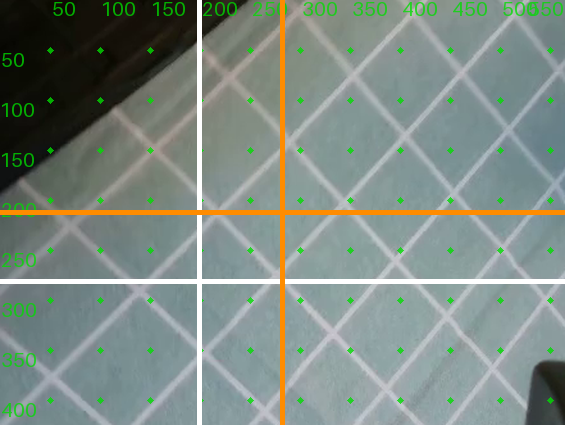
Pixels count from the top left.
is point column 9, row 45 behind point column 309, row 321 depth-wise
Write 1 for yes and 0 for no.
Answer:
0
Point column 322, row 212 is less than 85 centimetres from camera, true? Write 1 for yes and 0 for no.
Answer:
1
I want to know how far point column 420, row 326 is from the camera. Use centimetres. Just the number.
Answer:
37.8
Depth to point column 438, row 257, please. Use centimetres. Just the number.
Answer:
38.0
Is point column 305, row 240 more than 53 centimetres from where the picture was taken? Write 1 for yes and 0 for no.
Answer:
0
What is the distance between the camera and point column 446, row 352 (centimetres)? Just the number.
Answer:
38.5
